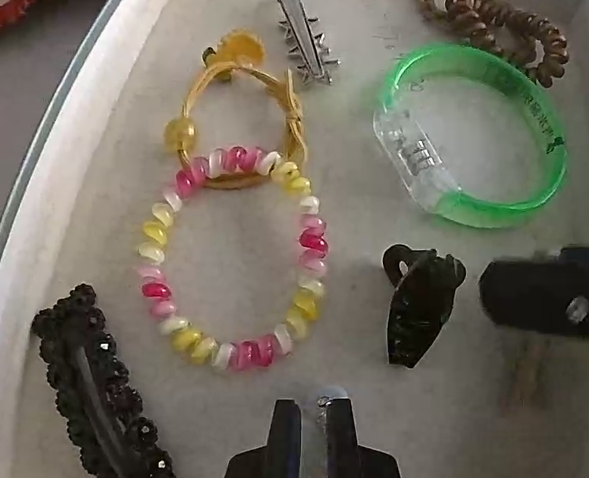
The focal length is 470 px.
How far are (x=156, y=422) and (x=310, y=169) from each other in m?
0.100

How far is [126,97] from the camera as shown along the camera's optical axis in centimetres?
18.1

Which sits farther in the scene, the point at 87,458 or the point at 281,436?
the point at 87,458

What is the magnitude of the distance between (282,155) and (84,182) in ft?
0.251

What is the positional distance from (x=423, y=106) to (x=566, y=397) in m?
0.122

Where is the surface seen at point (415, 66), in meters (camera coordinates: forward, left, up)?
(0.172, -0.046, 0.069)

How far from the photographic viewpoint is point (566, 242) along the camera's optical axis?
0.514 feet

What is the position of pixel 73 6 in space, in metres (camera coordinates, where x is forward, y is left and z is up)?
(0.915, 0.517, 0.558)

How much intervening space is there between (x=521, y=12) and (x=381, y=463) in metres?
0.199

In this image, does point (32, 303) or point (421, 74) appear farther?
point (421, 74)

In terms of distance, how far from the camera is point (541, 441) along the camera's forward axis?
0.133 metres

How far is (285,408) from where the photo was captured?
11.1cm

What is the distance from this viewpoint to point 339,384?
140 mm

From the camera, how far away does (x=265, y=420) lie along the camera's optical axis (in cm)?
13.6

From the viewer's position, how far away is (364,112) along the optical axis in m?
0.173

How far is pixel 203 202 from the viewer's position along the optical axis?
159 mm

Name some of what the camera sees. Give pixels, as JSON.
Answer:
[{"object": "small silvery trinket", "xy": [324, 405]}]
